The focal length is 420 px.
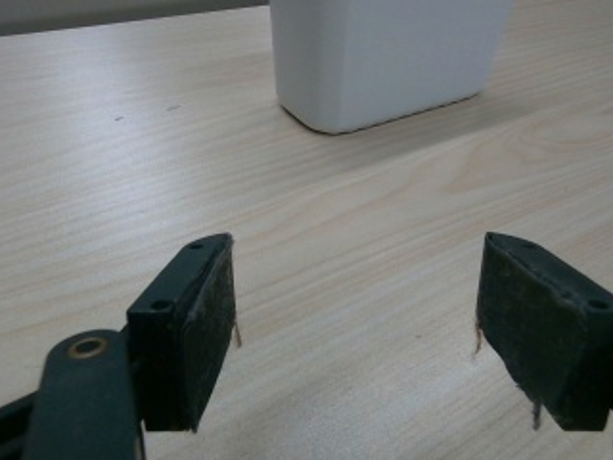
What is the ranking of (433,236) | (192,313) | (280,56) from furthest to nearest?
(280,56) → (433,236) → (192,313)

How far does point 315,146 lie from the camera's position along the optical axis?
0.236 meters

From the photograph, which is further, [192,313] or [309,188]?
[309,188]

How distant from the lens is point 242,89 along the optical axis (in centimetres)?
29.4

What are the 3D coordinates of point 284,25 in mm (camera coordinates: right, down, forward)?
(-12, -112, 228)

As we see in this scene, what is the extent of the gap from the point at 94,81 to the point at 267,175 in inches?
6.82

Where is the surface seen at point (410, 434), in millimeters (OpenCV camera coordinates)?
(30, 59, 118)

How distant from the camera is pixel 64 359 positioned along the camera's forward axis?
0.065 m

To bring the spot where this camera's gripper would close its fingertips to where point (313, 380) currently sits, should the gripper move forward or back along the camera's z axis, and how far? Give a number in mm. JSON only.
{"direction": "forward", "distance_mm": 18}

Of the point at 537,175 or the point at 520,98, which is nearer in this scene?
the point at 537,175

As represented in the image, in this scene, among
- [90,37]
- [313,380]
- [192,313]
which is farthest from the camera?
[90,37]

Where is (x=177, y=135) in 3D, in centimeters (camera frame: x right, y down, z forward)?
(-7.5, -5.5, 24.4)

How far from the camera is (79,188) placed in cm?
20.4

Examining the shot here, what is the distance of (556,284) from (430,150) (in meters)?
0.175

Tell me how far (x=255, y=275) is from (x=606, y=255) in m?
0.149

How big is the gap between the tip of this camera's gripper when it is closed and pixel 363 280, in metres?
0.051

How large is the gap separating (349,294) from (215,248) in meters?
0.077

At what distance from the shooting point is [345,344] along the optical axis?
0.462 ft

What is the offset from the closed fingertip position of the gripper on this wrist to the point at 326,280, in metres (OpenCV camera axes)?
(-0.006, 0.012, 0.049)

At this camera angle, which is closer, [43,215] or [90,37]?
[43,215]

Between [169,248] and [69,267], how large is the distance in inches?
1.48

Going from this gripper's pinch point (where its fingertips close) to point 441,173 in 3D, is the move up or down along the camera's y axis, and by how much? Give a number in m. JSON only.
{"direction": "up", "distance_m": 0.038}

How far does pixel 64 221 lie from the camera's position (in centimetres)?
18.7

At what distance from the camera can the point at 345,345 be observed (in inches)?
5.51

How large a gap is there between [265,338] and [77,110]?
0.697 feet

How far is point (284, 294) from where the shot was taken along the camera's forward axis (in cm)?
15.7

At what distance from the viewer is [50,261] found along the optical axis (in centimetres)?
16.8
